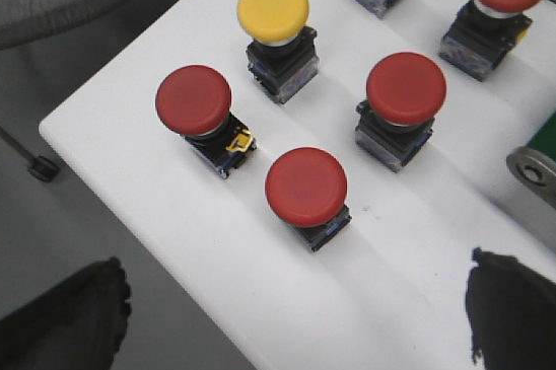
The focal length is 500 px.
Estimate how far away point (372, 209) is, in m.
0.298
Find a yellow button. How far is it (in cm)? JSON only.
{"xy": [273, 5], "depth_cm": 25.8}
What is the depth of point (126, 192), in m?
0.313
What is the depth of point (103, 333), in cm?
9.2
